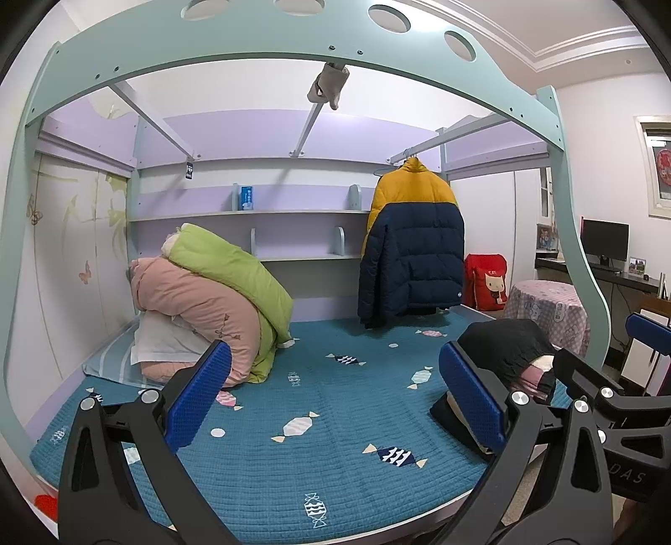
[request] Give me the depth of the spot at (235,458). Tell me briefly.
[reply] The spot at (235,458) sits about 500 mm away.
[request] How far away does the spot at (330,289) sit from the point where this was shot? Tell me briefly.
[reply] Roughly 1524 mm from the viewpoint.
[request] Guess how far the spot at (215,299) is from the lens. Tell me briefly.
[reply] Looks like 827 mm.
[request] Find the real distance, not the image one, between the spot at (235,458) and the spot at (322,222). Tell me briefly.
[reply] It's about 1194 mm.
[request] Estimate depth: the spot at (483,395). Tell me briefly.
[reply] I'd say 73 mm.
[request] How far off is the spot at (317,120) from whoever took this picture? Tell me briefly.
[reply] 1323 mm, roughly.
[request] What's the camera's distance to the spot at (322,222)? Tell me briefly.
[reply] Roughly 1411 mm from the viewpoint.
